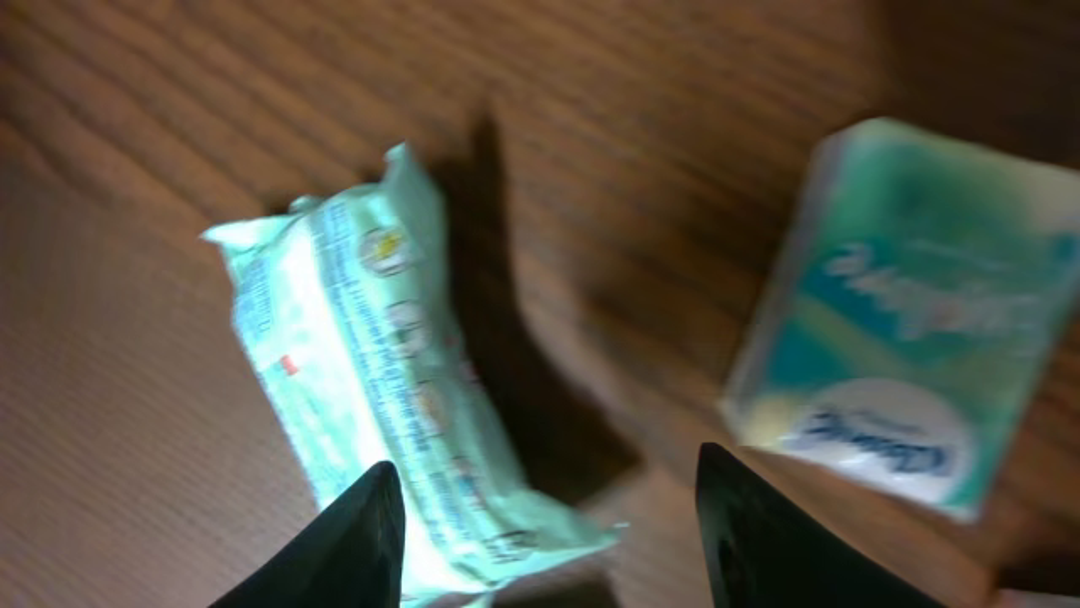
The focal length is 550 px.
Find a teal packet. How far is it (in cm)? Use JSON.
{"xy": [913, 313], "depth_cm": 10.8}
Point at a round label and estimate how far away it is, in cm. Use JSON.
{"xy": [880, 429], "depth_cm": 11.2}
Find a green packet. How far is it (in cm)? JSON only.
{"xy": [346, 328], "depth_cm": 12.3}
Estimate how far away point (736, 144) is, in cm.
14.2
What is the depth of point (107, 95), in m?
0.174
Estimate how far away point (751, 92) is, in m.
0.141
